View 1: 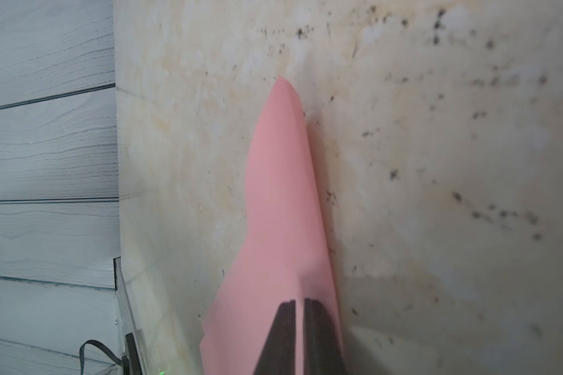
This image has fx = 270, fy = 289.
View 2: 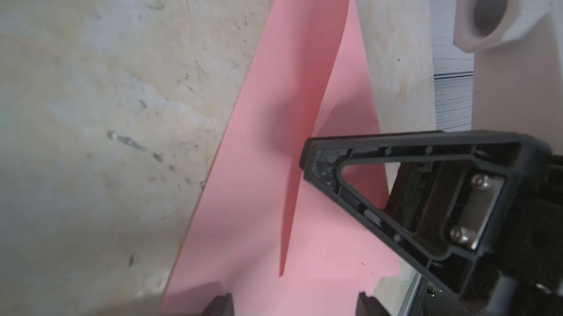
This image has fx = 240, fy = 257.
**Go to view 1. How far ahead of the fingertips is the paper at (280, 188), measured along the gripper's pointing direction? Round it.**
The approach depth from the fingertips to the paper at (280, 188) is about 2 centimetres.

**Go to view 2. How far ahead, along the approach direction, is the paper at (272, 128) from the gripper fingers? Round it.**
Moving straight along its axis, the tool tip reaches the level of the paper at (272, 128) after 5 centimetres.

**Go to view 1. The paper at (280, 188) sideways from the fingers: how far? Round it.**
In the left-right direction, the paper at (280, 188) is displaced from the claw by 1 centimetre to the left.

